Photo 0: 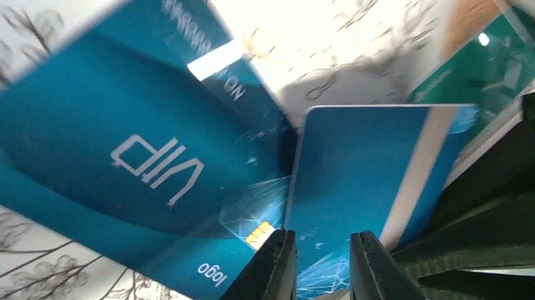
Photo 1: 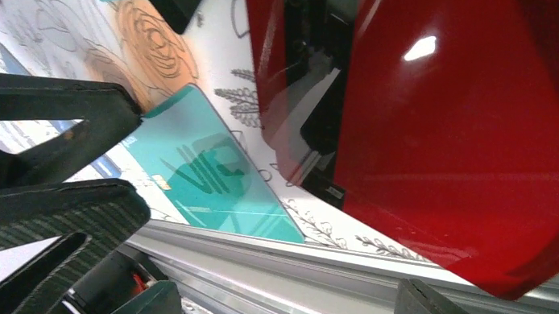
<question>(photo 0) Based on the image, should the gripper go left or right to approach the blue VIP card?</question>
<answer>left</answer>
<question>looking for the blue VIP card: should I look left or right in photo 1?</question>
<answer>left</answer>
